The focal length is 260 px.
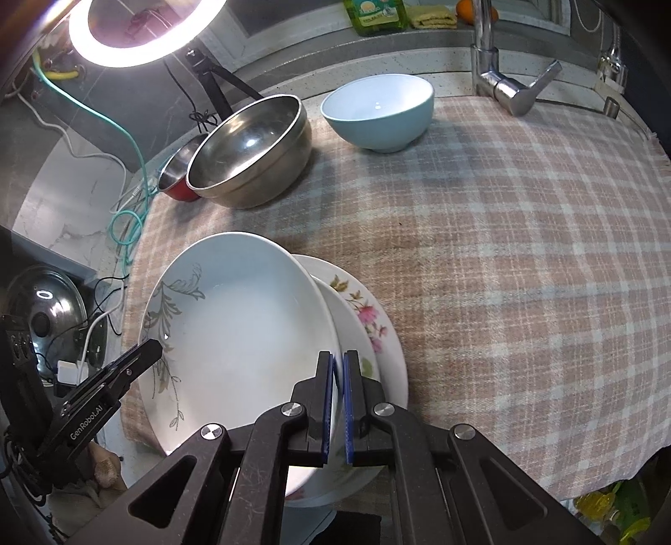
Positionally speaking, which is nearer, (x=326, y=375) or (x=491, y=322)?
(x=326, y=375)

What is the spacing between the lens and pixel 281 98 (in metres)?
0.23

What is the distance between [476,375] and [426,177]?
173 millimetres

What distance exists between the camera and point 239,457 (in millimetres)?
62

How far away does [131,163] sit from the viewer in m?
0.46

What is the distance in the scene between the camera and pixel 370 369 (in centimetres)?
14.2

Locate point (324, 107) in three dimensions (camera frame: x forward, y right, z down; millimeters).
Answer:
(209, -12, -182)

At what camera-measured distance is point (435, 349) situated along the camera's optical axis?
172 millimetres

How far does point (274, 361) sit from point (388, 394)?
0.07 m

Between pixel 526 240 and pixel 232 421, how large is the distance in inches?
10.36

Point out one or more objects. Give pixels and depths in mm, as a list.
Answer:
- light blue bowl (377,109): 224 mm

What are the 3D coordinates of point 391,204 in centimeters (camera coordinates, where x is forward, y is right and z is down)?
(21.3, 4.7, -7.5)

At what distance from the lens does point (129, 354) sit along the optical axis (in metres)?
0.15

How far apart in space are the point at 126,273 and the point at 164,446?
44.4 centimetres

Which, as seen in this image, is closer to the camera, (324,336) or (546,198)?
(324,336)

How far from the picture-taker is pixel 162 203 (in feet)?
1.22

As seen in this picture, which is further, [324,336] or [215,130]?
[215,130]

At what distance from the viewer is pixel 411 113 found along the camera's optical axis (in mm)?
166
